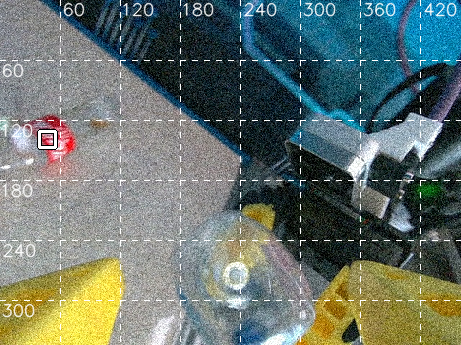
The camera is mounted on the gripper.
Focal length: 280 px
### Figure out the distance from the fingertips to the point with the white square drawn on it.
approximately 38.2 centimetres

